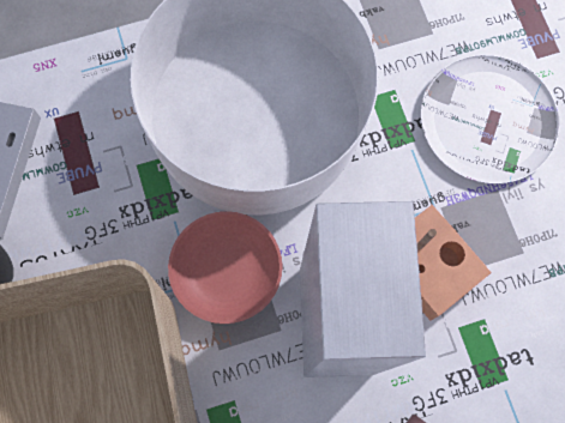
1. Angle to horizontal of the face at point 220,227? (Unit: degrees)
42
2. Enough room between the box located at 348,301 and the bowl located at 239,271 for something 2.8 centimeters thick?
No
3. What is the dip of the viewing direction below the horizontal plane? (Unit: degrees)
74
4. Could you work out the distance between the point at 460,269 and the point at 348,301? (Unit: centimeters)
25.2
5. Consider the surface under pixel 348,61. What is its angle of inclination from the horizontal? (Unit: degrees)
84
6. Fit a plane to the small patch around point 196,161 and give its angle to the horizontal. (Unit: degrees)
0
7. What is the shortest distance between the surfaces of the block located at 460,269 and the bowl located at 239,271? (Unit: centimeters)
9.4
